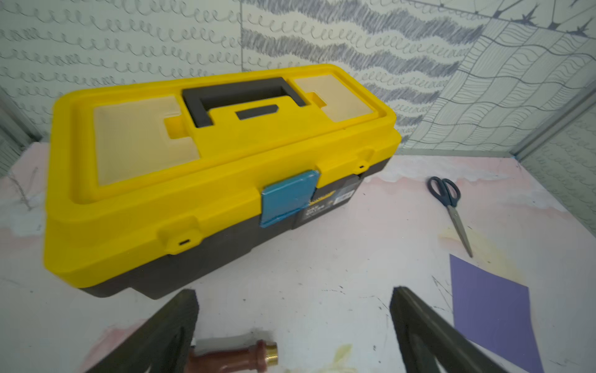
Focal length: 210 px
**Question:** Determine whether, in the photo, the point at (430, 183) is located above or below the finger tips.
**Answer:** above

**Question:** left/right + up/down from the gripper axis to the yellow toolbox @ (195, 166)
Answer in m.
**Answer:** 0.079 meters to the left, then 0.023 meters up

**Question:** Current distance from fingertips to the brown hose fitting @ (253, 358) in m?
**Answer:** 0.186 meters

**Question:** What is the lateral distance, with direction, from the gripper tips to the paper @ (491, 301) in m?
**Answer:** 0.314 meters to the right

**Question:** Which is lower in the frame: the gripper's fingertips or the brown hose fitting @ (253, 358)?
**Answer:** the brown hose fitting @ (253, 358)

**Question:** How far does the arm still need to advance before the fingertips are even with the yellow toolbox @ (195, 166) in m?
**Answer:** 0.093 meters

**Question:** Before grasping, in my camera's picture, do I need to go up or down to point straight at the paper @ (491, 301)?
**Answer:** down

